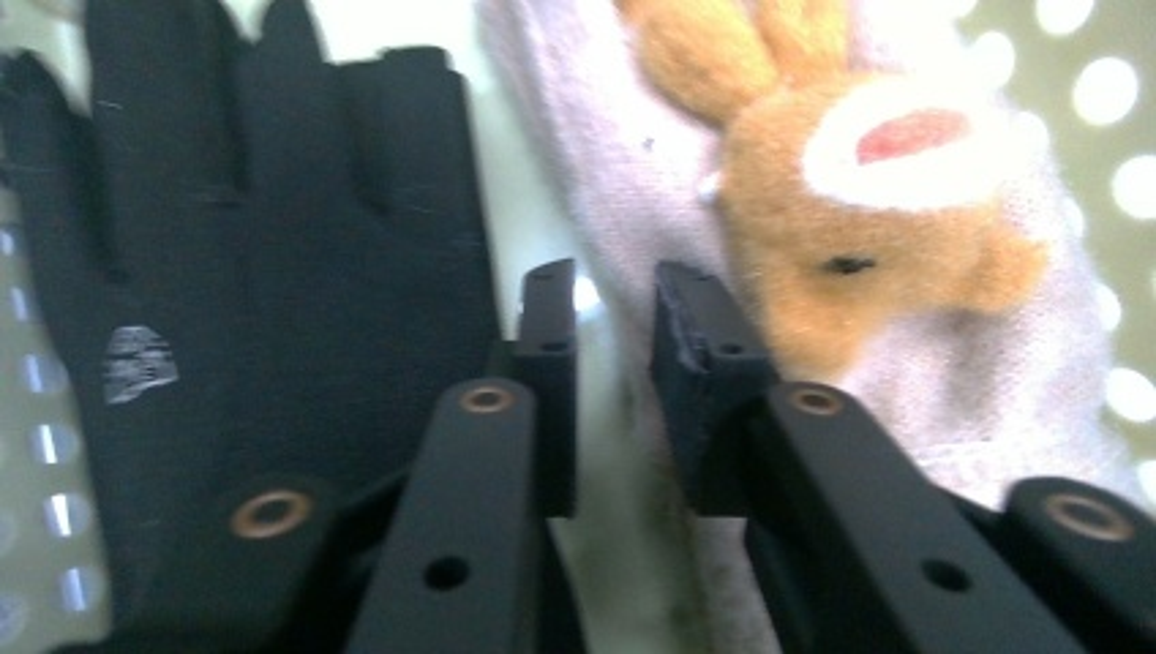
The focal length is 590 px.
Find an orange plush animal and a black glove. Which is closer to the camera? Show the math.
Orange plush animal: at (873, 238), depth ~ 7.6 cm
Black glove: at (252, 211), depth ~ 11.3 cm
Comparison: 7.6 < 11.3
Closer to the camera: orange plush animal
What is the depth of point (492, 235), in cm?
13.4
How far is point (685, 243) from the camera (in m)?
0.096
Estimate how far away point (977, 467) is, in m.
0.082
